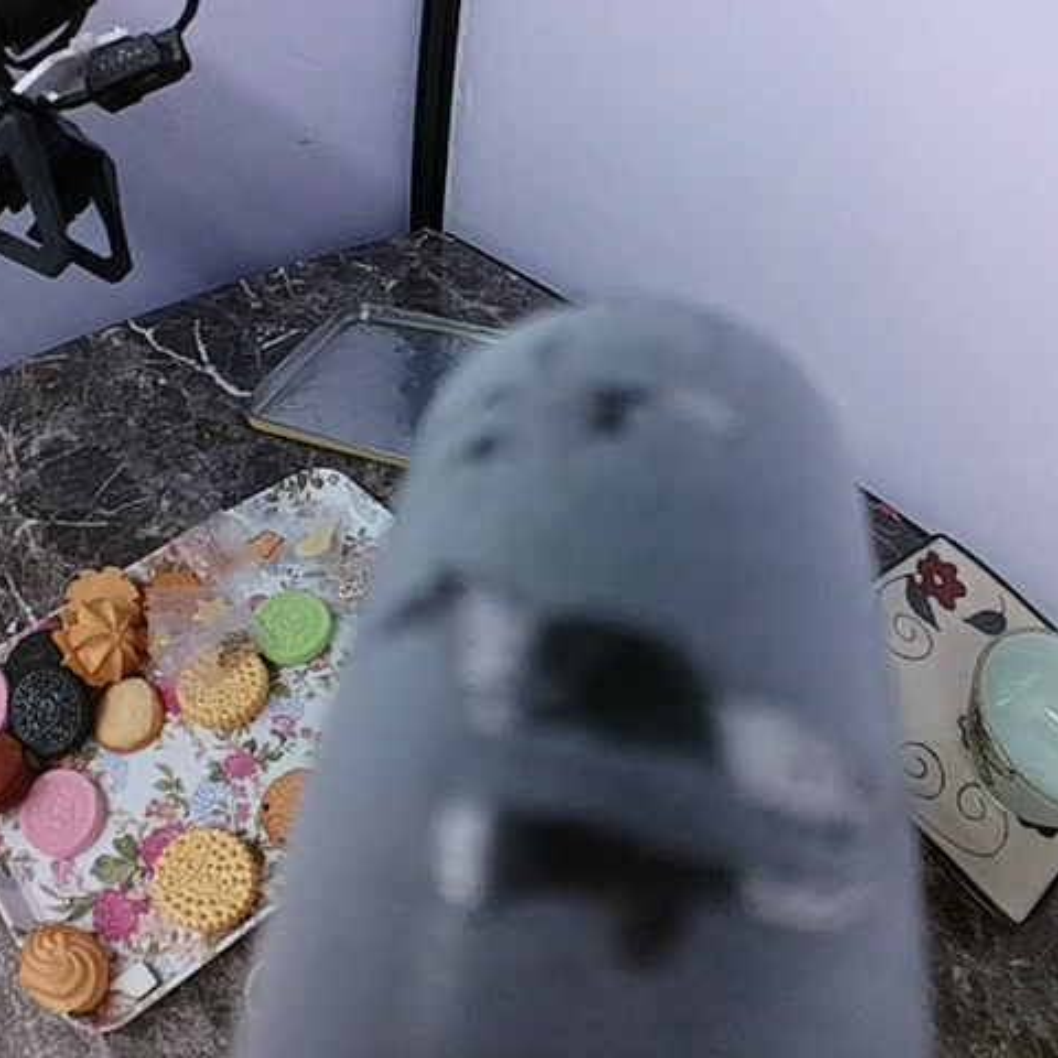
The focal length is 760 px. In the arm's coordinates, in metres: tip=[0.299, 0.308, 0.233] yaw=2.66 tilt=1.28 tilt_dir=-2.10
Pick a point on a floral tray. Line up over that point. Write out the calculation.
Floral tray: pixel (203, 776)
Spot straight below the gripper: below the picture
Error right in the picture ≈ -0.151 m
Error up in the picture ≈ 0.114 m
Picture right, in the arm's axes = (cos(yaw), sin(yaw)) = (cos(2.66), sin(2.66)) = (-0.886, 0.463)
Picture up, in the arm's axes = (-sin(yaw), cos(yaw)) = (-0.463, -0.886)
Move = error right × picture right + error up × picture up = -0.151 × (-0.886, 0.463) + 0.114 × (-0.463, -0.886) = (0.081, -0.171) m
Goal = tip + move = (0.299, 0.308) + (0.081, -0.171) = (0.380, 0.137) m
Length of the move = √(0.081² + (-0.171)²) = 0.189 m
Lined up before moving (within 0.02 m)? 0.189 ≥ 0.02, so no
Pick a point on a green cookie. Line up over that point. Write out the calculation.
Green cookie: pixel (292, 618)
Spot straight below the gripper: below the picture
Error right in the picture ≈ -0.130 m
Error up in the picture ≈ 0.210 m
Picture right, in the arm's axes = (cos(yaw), sin(yaw)) = (cos(2.66), sin(2.66)) = (-0.886, 0.463)
Picture up, in the arm's axes = (-sin(yaw), cos(yaw)) = (-0.463, -0.886)
Move = error right × picture right + error up × picture up = -0.130 × (-0.886, 0.463) + 0.210 × (-0.463, -0.886) = (0.018, -0.246) m
Goal = tip + move = (0.299, 0.308) + (0.018, -0.246) = (0.317, 0.062) m
Length of the move = √(0.018² + (-0.246)²) = 0.247 m
Lined up before moving (within 0.02 m)? 0.247 ≥ 0.02, so no
